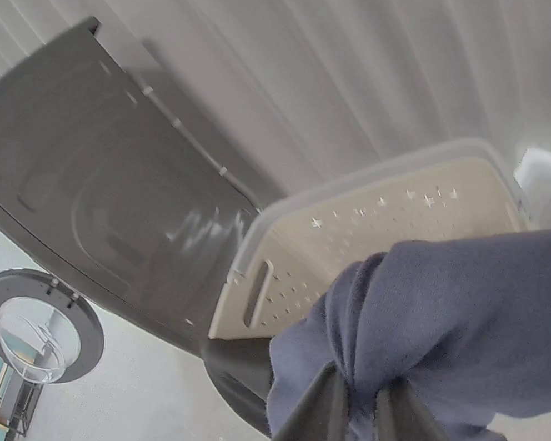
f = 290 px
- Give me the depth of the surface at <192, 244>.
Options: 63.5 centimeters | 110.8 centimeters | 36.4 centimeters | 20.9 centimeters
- 63.5 centimeters
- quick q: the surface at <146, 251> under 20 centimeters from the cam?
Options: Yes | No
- No
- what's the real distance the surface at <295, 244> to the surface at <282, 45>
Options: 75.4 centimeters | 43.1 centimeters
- 43.1 centimeters
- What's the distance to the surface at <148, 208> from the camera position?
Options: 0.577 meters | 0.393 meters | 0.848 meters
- 0.577 meters
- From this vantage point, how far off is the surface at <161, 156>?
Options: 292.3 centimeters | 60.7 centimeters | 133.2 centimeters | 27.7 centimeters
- 60.7 centimeters
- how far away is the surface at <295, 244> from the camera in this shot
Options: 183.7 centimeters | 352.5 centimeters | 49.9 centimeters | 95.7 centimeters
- 49.9 centimeters
